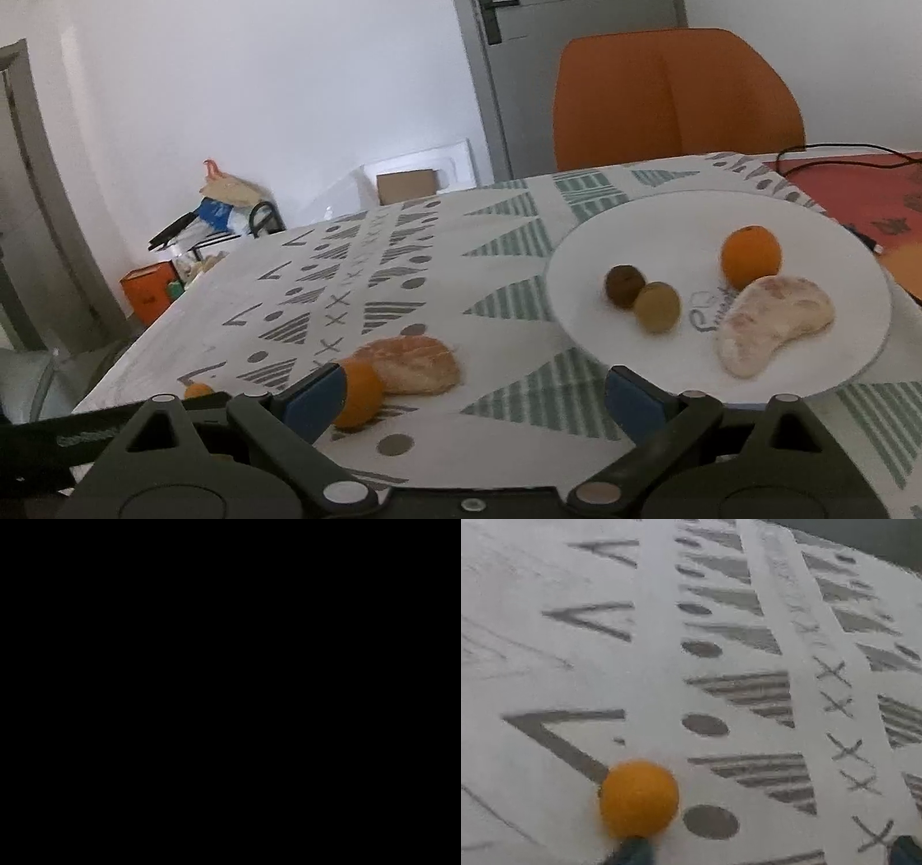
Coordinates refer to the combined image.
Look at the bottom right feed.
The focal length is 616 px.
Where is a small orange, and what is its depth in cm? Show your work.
Pixel: (638, 798)
Edges: (598, 802), (679, 797)
Span in the image = √((679 − 598)² + (802 − 797)²) = 81 px
Physical span ≈ 2.5 cm
Distance = focal length × physical span ÷ span in the image = 616 × 2.5 ÷ 81 = 19.0 cm
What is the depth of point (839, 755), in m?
0.256
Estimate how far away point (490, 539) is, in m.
0.306
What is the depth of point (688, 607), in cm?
31.3
